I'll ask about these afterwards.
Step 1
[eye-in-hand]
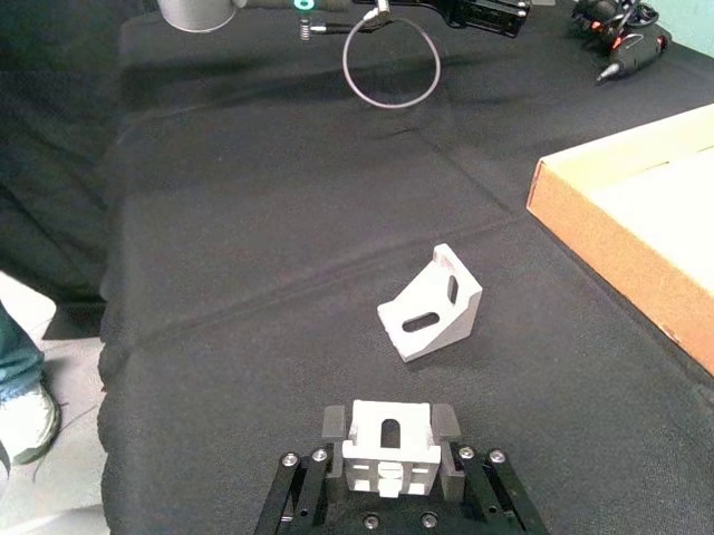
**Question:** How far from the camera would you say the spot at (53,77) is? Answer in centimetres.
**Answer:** 78.2cm

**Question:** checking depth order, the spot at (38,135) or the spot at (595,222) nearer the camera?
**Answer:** the spot at (595,222)

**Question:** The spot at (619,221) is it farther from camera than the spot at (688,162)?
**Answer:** no

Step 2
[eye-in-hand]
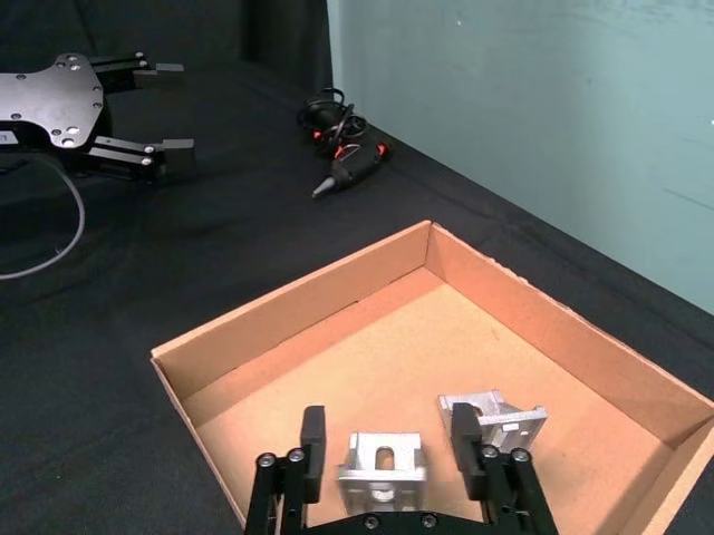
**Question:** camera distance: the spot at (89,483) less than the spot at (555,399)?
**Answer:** yes

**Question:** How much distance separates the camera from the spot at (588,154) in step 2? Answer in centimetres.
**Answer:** 62.6cm

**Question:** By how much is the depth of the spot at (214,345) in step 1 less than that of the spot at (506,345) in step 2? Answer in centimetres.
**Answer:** 4.7cm

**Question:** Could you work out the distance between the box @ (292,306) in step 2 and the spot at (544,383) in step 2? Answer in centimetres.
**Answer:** 16.0cm

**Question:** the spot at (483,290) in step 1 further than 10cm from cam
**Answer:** yes

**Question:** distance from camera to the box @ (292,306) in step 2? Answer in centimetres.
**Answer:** 26.6cm

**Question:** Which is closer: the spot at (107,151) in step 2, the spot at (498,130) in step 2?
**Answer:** the spot at (107,151) in step 2

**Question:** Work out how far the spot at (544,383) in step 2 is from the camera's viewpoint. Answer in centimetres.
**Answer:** 26.4cm

